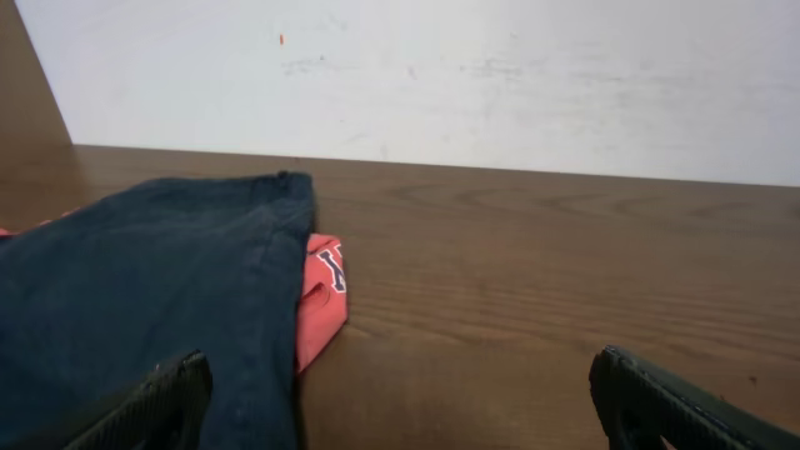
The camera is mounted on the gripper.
Is the garment seen at (x=156, y=276) on the gripper's right or left side? Reply in plain English. Answer: Left.
how far do I still have to push forward to be even with the garment seen at (x=156, y=276)
Roughly is fine. Reply in plain English. Answer: Roughly 177 millimeters ahead of the tips.
